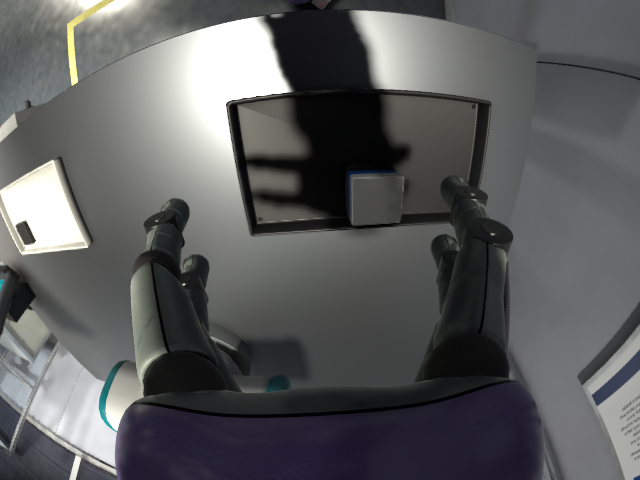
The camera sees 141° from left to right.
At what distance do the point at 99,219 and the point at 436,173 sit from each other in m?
0.463

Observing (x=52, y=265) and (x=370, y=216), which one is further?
(x=52, y=265)

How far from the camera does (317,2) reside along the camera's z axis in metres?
0.655

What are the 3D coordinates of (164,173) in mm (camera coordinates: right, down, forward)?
(-183, -78, 262)

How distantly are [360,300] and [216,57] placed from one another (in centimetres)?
36.7

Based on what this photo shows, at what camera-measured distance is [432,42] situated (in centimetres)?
19.4

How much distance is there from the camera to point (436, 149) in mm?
257

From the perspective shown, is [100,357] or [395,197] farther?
[100,357]

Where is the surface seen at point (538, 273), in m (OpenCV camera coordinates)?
(0.615, 0.094, 0.547)

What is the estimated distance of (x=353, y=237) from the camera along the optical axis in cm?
32.1

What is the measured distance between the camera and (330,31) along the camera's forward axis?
0.192m

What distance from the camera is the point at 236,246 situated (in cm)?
32.2

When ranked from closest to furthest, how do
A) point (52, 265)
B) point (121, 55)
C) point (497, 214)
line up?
point (497, 214) < point (52, 265) < point (121, 55)

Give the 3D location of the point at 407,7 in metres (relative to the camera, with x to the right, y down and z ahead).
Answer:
(0.359, -0.954, 0.723)

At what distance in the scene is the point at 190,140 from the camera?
0.802ft

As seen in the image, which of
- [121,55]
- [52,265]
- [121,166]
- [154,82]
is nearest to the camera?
[154,82]

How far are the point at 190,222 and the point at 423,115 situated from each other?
0.299 metres

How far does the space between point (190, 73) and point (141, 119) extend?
0.080 meters

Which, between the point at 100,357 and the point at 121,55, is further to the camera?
the point at 121,55

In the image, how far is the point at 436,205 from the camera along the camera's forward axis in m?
0.295

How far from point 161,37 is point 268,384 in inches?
51.30

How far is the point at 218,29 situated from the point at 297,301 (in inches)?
14.30

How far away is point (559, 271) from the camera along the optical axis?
0.464 meters
